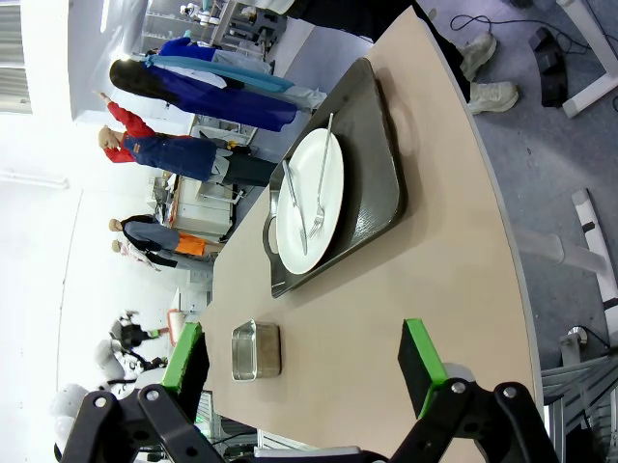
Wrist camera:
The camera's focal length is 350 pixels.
Query: Please give distance of the spot at <451, 30> from the spot at <513, 155>. Measure in cm. Format: JSON
Result: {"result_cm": 79}
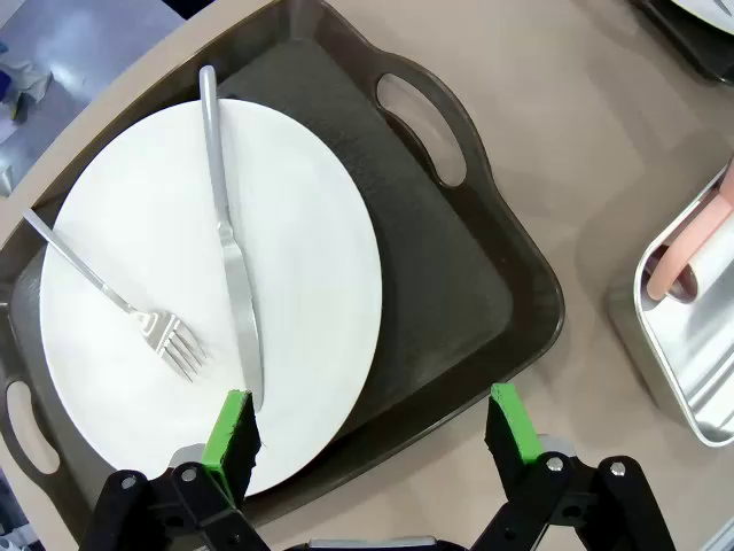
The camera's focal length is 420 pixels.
Query: Please give distance of the spot at <592, 130> from the spot at <397, 318>. Measure in cm. Format: JSON
Result: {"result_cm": 18}
